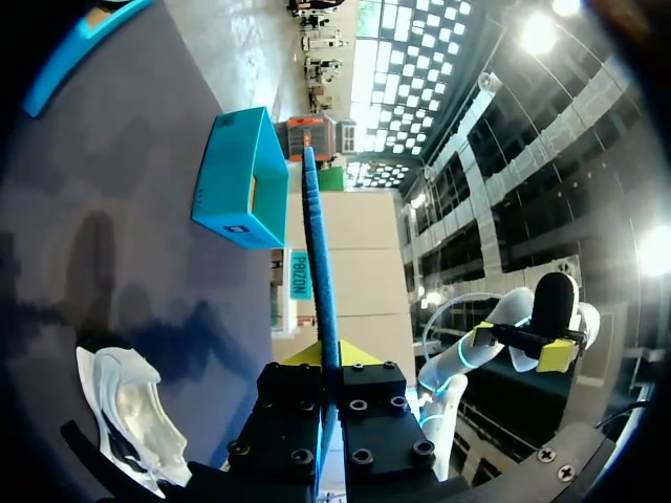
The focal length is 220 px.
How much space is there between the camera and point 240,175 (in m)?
0.41

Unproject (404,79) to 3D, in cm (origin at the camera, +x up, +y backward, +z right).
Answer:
(587.2, -529.3, 233.2)

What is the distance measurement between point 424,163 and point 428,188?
1.24 m

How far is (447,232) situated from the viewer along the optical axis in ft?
22.60

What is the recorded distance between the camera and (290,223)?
2.72 meters

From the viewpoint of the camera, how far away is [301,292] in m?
1.82

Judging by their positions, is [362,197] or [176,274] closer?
[176,274]

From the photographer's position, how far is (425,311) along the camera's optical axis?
7867 millimetres

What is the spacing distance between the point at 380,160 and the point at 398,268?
7233mm

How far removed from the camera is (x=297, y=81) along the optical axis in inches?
188.64

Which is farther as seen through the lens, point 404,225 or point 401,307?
point 404,225

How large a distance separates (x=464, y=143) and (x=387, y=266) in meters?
6.31

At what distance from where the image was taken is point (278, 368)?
0.09 metres

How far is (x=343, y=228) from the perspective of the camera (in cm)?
269.3

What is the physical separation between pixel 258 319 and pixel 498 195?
6.33 meters

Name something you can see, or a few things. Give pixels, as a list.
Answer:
- insole (316, 232)

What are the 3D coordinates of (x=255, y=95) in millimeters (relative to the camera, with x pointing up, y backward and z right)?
(2351, -2461, -1142)

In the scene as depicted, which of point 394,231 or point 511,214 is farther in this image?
point 511,214
